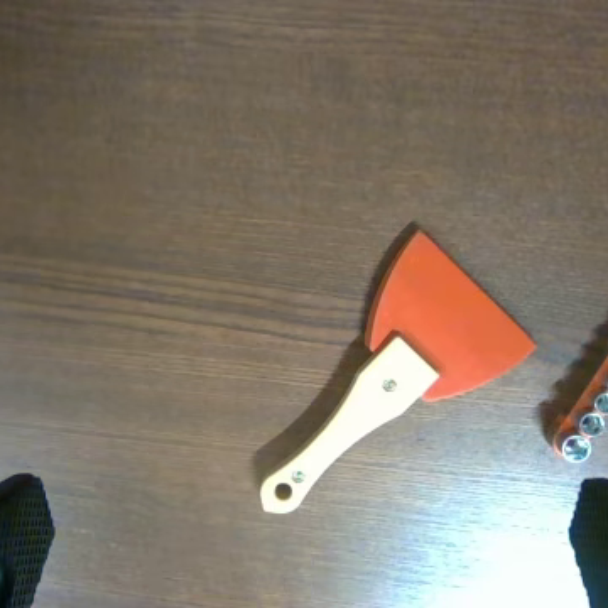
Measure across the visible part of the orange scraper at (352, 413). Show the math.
True size ≈ 18.0 cm
Edges: (262, 504), (479, 287)
Apparent size = √((479 - 262)² + (504 - 287)²) = 307 px
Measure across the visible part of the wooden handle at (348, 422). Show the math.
True size ≈ 12.8 cm
Edges: (263, 508), (417, 354)
Apparent size = √((417 - 263)² + (508 - 354)²) = 218 px
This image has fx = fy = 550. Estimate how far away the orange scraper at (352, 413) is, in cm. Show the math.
Distance = focal length × true size / apparent size = 550 × 18.0 / 307 = 32.2 cm
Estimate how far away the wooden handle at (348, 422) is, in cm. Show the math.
Distance = focal length × true size / apparent size = 550 × 12.8 / 218 = 32.3 cm
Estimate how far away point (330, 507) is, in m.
0.336
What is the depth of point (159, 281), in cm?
33.1
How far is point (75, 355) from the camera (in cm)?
33.6
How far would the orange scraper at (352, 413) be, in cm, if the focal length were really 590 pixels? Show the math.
Distance = focal length × true size / apparent size = 590 × 18.0 / 307 = 34.6 cm
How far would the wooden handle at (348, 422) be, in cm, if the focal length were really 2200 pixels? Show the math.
Distance = focal length × true size / apparent size = 2200 × 12.8 / 218 = 129.2 cm
